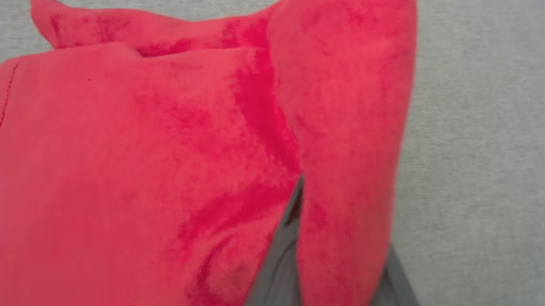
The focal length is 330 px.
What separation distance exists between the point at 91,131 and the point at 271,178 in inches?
3.11

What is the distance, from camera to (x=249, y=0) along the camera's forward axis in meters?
0.19

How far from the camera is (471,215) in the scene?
0.496ft

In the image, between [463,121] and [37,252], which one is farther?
[463,121]

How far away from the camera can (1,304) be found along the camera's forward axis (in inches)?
5.58

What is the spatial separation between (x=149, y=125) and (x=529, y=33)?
22.3 centimetres

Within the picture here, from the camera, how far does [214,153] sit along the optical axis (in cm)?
13.7

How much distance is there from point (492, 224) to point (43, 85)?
0.22m

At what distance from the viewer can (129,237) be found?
13.7 cm

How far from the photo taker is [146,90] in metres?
0.15

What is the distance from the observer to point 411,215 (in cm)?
15.4

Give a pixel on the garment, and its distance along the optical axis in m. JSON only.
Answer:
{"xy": [121, 200], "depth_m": 0.141}

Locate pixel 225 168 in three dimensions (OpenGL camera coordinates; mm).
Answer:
(-18, -6, -135)

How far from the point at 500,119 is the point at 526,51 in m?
0.05

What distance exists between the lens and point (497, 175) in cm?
15.6

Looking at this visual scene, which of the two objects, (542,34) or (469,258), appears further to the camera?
(542,34)

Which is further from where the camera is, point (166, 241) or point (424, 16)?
point (424, 16)

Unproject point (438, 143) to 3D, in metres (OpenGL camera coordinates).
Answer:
(0.090, 0.005, -0.163)
